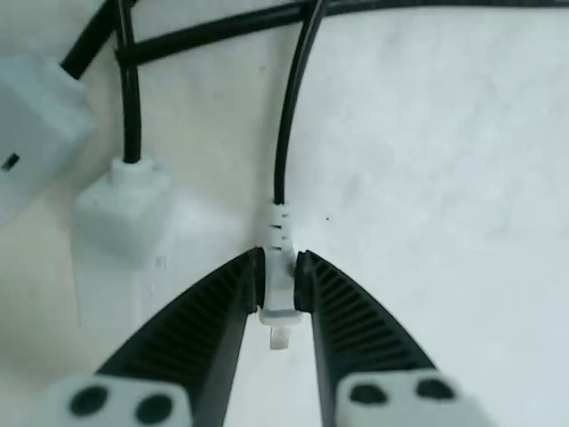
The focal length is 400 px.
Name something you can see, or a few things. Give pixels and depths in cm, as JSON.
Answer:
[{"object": "white two-prong plug", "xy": [280, 234], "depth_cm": 12.8}, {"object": "white outlet socket", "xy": [120, 208], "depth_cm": 10.3}, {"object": "worktop", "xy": [444, 178], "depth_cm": 12.0}]

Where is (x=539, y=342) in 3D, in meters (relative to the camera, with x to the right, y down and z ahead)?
(0.094, 0.049, 0.154)

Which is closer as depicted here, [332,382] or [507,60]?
[332,382]

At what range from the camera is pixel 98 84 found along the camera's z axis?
109 millimetres

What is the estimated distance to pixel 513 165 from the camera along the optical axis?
0.383 feet

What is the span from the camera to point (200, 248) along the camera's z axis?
0.137m

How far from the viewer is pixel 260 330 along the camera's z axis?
0.512ft

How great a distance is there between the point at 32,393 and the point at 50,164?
0.141m

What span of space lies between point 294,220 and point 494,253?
2.64 inches

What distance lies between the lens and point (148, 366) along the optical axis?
8.3 centimetres

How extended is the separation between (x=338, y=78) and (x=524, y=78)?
0.159 feet

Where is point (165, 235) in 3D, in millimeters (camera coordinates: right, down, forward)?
(-41, 7, 128)

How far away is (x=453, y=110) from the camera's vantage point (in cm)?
11.0

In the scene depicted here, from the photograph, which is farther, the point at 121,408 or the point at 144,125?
the point at 144,125

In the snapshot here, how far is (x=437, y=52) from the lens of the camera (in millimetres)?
102

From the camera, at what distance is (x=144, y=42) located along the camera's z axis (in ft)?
0.329

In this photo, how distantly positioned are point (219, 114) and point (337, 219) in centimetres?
4.9

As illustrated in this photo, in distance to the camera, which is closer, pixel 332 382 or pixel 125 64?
pixel 332 382
